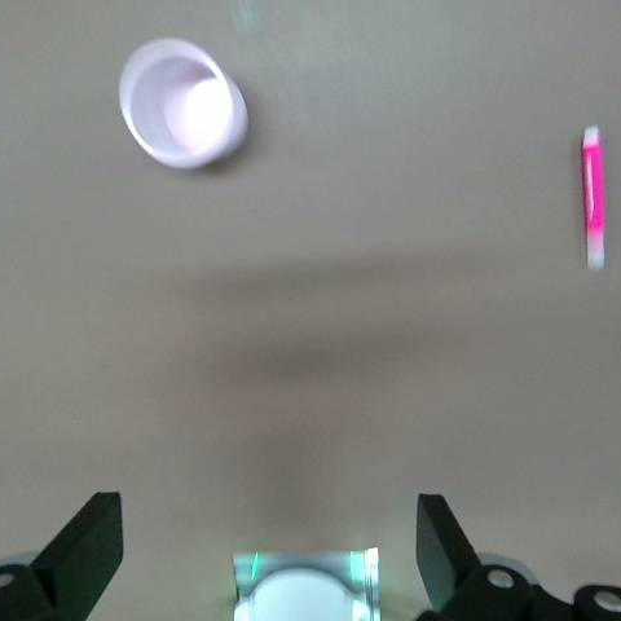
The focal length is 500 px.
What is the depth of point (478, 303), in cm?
54.5
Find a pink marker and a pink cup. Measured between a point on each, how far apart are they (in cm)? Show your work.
Pink marker: at (591, 197), depth: about 50.1 cm
Pink cup: at (183, 104), depth: about 48.5 cm
Gap across the image: about 41.7 cm
Depth gap = 50.1 - 48.5 = 1.6 cm
Distance = sqrt(gap across the image^2 + depth gap^2) = sqrt(41.7^2 + 1.6^2) = 41.7 cm
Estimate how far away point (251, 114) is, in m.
0.49
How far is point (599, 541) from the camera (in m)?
0.65
